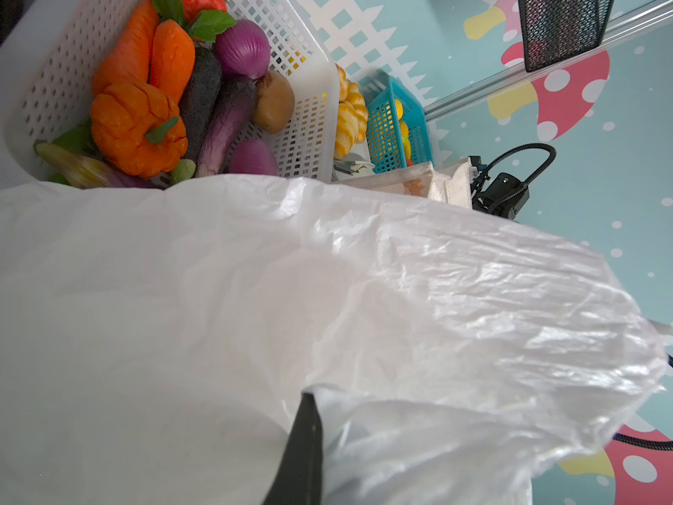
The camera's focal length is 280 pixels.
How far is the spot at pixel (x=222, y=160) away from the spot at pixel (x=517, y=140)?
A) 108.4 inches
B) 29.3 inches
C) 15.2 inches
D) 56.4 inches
B
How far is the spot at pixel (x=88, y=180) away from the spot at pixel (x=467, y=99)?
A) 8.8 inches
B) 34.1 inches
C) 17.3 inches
B
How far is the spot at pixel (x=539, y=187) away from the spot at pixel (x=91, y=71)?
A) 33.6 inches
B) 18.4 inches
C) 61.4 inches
A
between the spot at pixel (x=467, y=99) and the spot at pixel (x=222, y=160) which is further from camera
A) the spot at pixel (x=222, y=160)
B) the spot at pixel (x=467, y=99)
B
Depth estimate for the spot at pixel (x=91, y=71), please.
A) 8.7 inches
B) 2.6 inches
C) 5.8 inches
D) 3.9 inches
A
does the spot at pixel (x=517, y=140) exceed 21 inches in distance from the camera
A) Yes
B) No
A
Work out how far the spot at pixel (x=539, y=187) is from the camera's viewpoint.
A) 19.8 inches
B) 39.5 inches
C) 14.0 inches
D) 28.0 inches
D
